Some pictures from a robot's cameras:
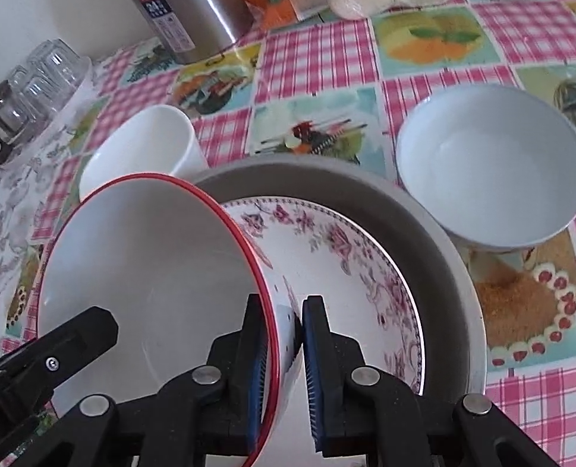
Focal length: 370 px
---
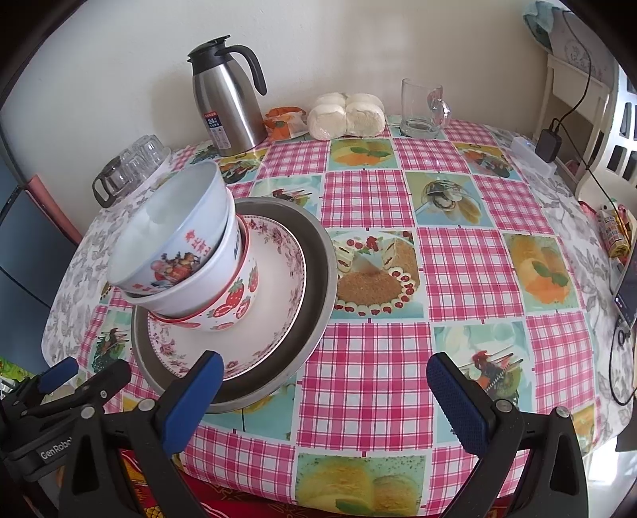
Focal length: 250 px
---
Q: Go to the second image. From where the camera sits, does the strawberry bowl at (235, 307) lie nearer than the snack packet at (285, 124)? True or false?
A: True
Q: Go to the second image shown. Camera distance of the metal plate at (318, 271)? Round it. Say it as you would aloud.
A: Twenty centimetres
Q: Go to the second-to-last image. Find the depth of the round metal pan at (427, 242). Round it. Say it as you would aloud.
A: Sixteen centimetres
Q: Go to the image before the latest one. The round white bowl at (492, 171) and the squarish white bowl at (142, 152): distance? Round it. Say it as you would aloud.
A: Twenty-eight centimetres
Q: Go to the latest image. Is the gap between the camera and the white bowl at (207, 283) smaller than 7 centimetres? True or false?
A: False
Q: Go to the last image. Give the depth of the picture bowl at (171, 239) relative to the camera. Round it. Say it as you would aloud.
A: Eleven centimetres
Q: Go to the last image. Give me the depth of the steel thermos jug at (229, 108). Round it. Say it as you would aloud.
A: Thirty-seven centimetres
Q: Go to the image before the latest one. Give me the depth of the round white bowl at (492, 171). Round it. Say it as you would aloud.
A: Twenty centimetres
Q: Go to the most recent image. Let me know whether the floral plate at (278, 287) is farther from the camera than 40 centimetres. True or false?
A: False
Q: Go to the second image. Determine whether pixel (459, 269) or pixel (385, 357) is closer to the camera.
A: Pixel (385, 357)
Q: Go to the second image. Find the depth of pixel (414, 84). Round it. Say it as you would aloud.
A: Thirty-four centimetres
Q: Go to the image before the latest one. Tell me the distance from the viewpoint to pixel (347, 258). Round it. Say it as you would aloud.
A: Eighteen centimetres
